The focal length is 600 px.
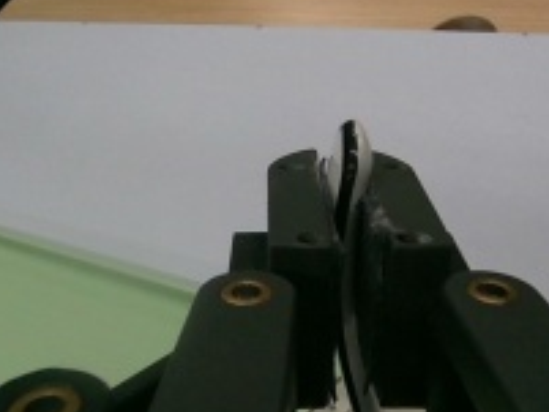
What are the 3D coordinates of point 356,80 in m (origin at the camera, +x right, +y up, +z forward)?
(0.055, 0.083, 0.394)

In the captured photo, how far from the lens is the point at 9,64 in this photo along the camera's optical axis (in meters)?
0.59

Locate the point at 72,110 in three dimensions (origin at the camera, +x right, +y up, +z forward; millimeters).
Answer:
(-165, 78, 497)

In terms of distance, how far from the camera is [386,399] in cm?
8.7

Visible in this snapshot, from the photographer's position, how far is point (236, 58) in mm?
458

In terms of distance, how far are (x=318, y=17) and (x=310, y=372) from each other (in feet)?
1.39

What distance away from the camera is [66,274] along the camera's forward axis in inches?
14.87

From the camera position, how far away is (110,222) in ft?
1.30

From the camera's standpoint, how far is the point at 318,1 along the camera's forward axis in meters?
0.48

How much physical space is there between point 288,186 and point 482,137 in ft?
0.85

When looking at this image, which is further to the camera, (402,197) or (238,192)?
(238,192)

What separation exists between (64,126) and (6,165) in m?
0.05

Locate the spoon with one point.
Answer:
(353, 306)

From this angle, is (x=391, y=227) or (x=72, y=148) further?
(x=72, y=148)

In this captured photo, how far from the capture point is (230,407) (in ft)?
0.18

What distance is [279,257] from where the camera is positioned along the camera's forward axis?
83mm

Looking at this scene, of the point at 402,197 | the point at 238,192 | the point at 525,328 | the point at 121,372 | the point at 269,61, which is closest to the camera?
the point at 525,328
